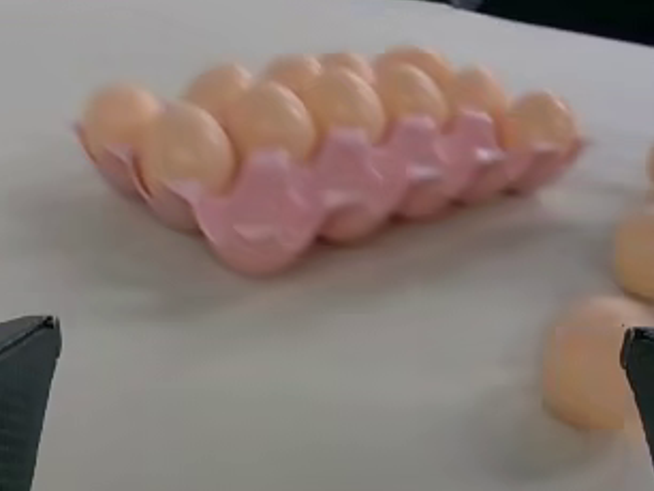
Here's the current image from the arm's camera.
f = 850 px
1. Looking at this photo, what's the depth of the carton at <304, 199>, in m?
About 0.315 m.
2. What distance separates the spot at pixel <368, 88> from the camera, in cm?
About 37.4 cm.
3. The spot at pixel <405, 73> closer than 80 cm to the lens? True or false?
True.
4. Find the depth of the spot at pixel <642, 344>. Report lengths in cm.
About 10.3 cm.
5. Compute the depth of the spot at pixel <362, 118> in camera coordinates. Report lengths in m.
About 0.363 m.
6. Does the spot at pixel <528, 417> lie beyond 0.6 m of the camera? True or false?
False.
